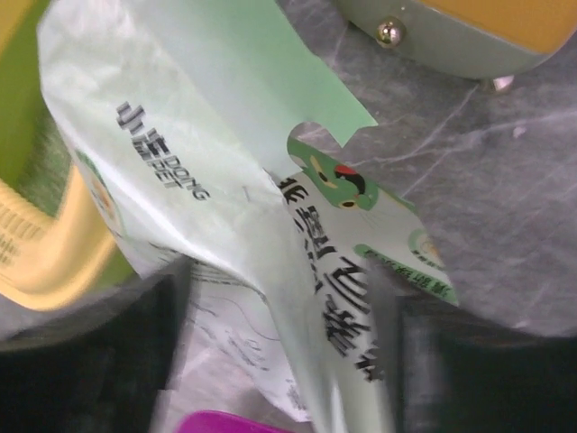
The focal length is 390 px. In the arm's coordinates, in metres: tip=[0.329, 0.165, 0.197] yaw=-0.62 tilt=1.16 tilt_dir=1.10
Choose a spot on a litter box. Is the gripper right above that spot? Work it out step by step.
Litter box: pixel (15, 216)
Spot straight below the gripper: (279, 263)
Error right in the image ~ -0.292 m
Error up in the image ~ 0.069 m
Image right, in the arm's axes = (cos(yaw), sin(yaw)) = (cos(-0.62), sin(-0.62)) = (0.814, -0.581)
Image up, in the arm's axes = (-sin(yaw), cos(yaw)) = (0.581, 0.814)
Move = error right * image right + error up * image up = -0.292 * (0.814, -0.581) + 0.069 * (0.581, 0.814) = (-0.198, 0.226) m
Goal = tip + move = (0.329, 0.165) + (-0.198, 0.226) = (0.131, 0.391) m
Distance to move = sqrt((-0.198)**2 + 0.226**2) = 0.300 m
Lined up (within 0.02 m)? 0.300 >= 0.02, so no
